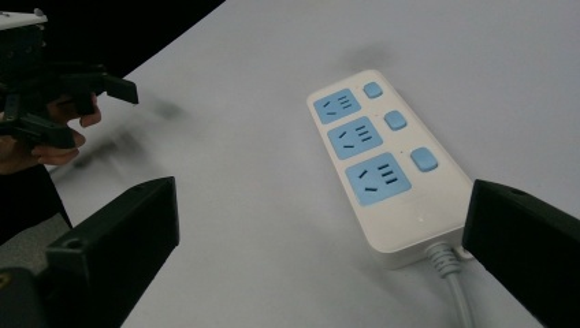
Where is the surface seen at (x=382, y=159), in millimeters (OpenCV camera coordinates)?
(64, -3, 204)

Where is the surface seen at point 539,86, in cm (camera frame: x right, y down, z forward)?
(19.4, -6.0, 22.9)

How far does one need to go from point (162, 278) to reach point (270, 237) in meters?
0.098

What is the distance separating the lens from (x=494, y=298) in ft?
0.524

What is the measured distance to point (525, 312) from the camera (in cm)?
15.2

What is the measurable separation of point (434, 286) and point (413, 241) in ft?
0.110

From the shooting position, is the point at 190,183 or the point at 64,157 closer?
the point at 190,183

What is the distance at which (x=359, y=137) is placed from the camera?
0.223 meters

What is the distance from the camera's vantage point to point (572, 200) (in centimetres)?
17.6

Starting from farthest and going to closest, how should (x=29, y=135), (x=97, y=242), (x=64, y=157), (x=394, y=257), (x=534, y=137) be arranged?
(x=64, y=157) > (x=29, y=135) > (x=534, y=137) > (x=394, y=257) > (x=97, y=242)

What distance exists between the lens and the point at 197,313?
0.214 meters

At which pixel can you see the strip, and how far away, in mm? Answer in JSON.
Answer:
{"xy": [382, 164], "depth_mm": 202}

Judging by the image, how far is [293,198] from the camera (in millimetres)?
247

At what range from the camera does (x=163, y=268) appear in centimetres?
24.9

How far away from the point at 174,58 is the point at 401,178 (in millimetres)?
473

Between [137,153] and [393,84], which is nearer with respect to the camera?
[393,84]

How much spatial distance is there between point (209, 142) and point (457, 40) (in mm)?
278

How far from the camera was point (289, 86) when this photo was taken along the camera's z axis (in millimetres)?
346
